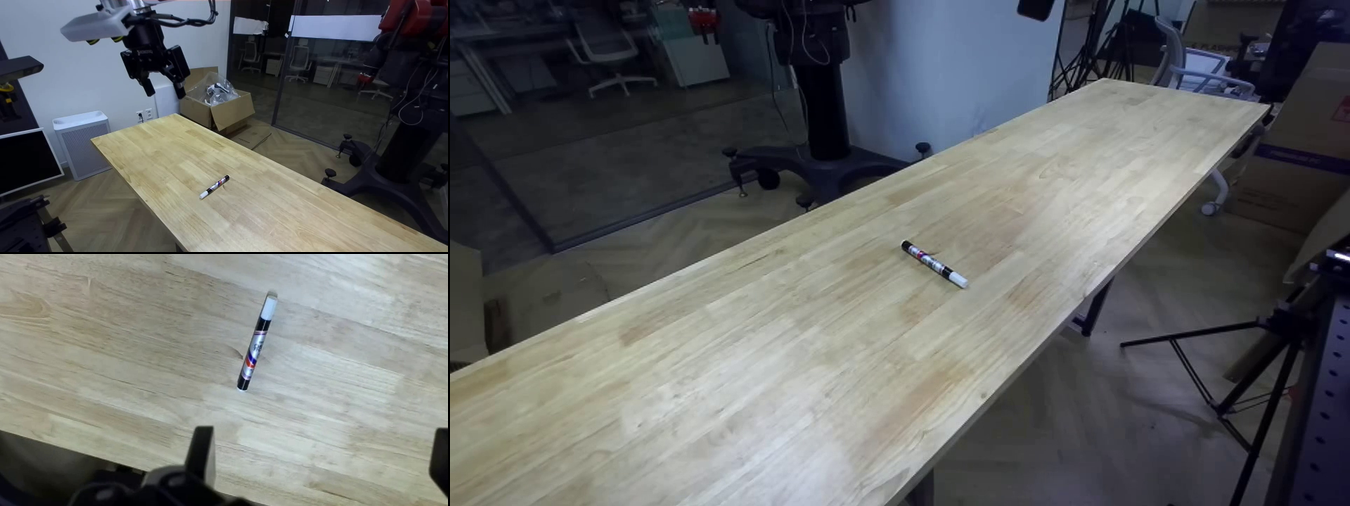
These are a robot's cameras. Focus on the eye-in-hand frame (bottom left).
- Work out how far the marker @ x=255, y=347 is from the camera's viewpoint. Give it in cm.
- 54.7 cm
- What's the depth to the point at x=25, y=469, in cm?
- 177.2 cm
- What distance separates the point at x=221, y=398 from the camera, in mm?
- 617 mm
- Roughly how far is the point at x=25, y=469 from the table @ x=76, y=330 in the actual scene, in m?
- 1.407 m
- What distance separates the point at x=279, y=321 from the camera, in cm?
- 53.7 cm
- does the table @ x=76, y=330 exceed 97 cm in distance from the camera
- No
